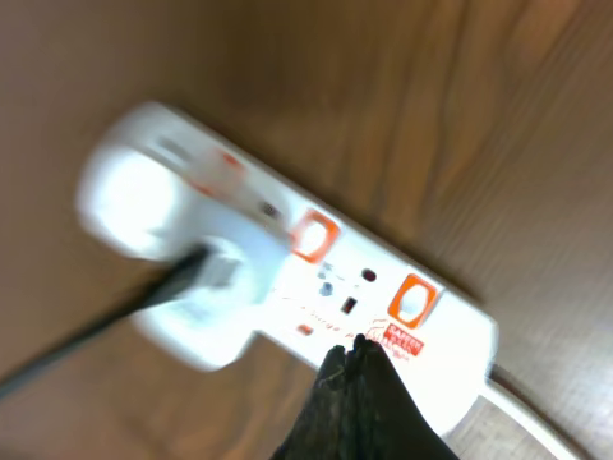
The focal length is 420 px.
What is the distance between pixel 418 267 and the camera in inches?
7.45

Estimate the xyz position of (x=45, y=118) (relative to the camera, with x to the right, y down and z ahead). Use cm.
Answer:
(-14.4, -6.2, 24.0)

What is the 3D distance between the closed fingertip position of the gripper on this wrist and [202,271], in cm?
8.6

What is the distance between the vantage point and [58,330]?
0.26 metres

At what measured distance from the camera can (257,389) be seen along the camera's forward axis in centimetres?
23.7

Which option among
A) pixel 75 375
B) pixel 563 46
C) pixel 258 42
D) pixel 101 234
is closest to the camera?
pixel 563 46

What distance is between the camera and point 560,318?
0.627ft

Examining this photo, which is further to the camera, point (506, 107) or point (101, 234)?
point (101, 234)

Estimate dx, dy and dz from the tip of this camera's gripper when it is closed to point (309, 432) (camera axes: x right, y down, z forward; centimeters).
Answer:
(-0.8, -0.4, -3.3)

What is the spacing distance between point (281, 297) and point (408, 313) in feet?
0.19

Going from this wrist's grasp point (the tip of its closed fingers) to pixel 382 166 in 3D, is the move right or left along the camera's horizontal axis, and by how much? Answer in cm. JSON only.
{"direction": "right", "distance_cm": 3.0}

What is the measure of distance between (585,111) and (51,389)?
336mm

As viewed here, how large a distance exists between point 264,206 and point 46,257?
0.488 ft

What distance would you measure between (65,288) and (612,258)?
0.966 ft

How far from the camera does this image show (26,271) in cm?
26.0

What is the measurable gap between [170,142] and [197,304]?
0.262ft

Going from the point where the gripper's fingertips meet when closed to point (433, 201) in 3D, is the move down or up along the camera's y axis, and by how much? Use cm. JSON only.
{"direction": "up", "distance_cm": 4.8}

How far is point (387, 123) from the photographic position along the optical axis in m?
0.20

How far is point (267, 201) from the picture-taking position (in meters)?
0.20

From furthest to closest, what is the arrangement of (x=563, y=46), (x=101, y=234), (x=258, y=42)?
(x=101, y=234), (x=258, y=42), (x=563, y=46)

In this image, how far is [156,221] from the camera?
201mm

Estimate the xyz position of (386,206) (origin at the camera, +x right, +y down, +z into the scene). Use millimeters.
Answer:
(40, -12, 204)

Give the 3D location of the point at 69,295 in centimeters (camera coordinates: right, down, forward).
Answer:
(-13.9, 3.9, 25.6)

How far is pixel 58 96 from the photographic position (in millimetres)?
236

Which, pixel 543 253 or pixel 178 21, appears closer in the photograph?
pixel 543 253

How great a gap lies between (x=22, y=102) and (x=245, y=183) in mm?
146
